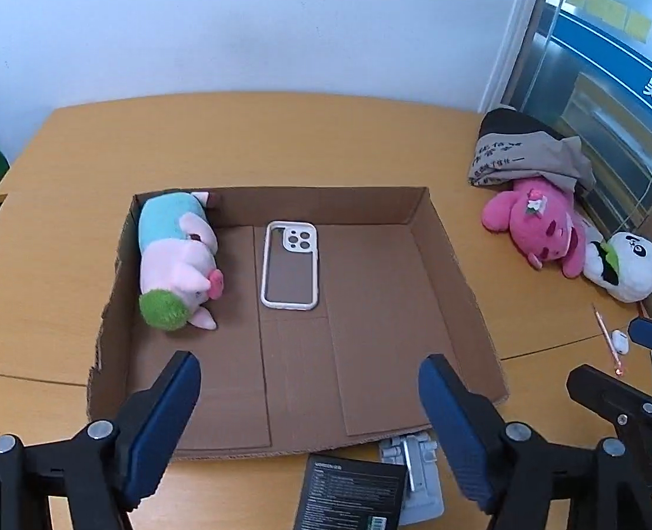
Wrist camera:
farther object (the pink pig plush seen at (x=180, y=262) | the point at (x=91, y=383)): the pink pig plush seen at (x=180, y=262)
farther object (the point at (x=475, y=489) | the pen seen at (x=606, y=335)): the pen seen at (x=606, y=335)
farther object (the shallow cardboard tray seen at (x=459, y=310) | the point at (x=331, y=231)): the point at (x=331, y=231)
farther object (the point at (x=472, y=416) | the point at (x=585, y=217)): the point at (x=585, y=217)
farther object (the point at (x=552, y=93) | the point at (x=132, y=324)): the point at (x=552, y=93)
